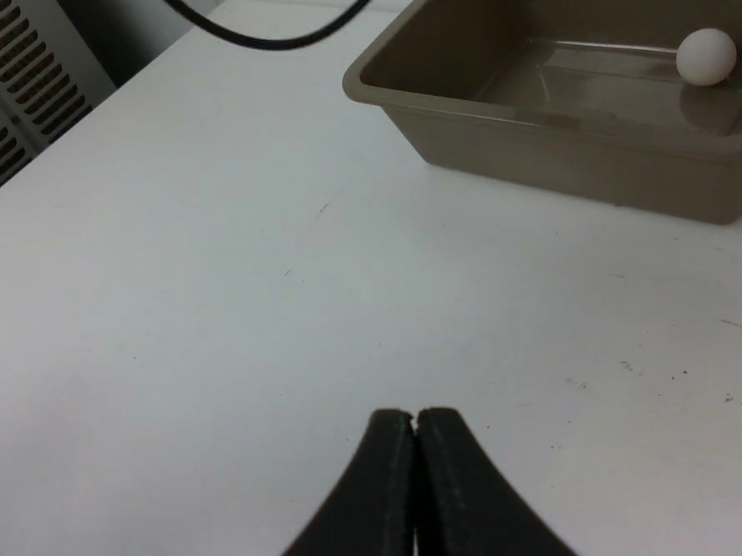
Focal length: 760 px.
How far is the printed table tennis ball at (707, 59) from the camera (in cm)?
52.5
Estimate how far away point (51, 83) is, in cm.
108.9
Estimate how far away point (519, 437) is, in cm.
41.2
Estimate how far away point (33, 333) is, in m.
0.62
